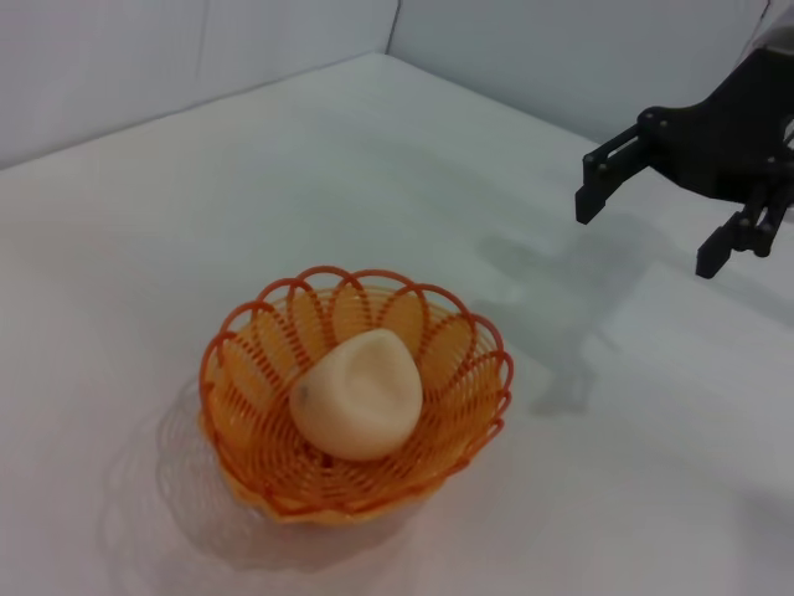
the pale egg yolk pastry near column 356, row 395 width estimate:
63 millimeters.
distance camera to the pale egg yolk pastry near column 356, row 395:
335 millimeters.
